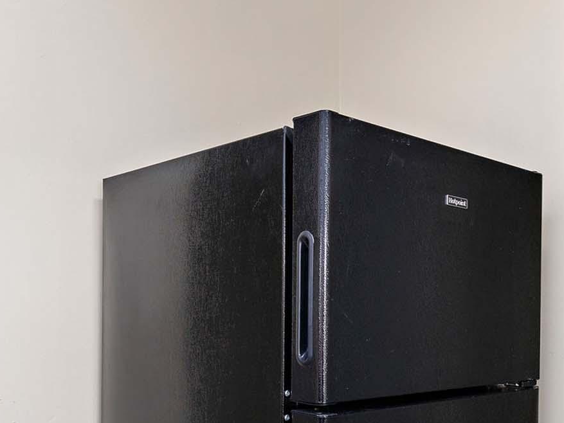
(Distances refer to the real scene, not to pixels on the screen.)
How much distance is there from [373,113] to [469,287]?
103 cm

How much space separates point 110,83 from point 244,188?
68 centimetres

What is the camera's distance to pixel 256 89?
2.23 meters

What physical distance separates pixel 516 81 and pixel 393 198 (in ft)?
2.72

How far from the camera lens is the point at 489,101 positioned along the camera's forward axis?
2021 millimetres

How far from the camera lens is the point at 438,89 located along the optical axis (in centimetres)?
216

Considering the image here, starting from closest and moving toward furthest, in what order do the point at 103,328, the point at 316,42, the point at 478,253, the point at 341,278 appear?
the point at 341,278 < the point at 478,253 < the point at 103,328 < the point at 316,42

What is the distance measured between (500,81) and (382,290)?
3.14ft

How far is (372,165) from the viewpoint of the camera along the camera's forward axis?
1.29m

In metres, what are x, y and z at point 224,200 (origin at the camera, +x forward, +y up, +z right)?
(1.42, 0.02, -0.11)

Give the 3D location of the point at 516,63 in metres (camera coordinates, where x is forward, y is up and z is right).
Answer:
(1.96, 0.38, 0.62)

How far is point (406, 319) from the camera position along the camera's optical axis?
132 centimetres

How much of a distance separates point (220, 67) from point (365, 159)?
976mm

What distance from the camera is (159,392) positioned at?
154cm

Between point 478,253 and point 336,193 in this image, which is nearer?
point 336,193

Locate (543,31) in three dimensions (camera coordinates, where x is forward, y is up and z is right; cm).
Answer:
(190, 45, 67)

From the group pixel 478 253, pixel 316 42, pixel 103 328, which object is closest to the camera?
pixel 478 253

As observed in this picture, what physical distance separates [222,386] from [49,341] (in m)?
0.54

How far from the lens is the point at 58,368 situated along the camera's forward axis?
5.59ft

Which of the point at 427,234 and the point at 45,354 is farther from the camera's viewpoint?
the point at 45,354

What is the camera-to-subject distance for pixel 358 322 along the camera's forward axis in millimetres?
1239

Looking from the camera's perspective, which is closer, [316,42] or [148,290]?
[148,290]

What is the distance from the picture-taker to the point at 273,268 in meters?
1.29
